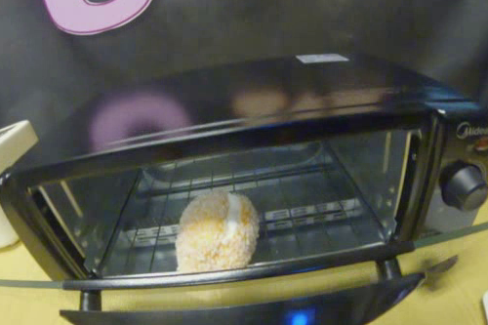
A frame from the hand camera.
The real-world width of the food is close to 55 millimeters.
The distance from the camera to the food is 204 millimeters.
